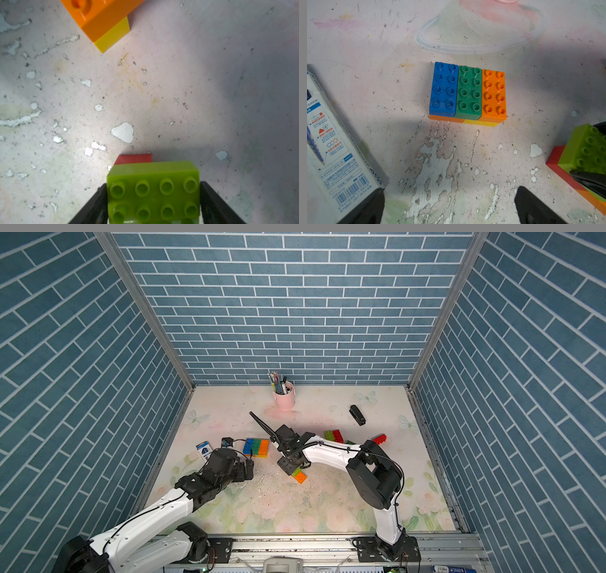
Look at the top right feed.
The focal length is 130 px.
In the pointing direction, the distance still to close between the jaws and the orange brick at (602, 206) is 4.2cm.
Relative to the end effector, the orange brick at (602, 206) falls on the right.
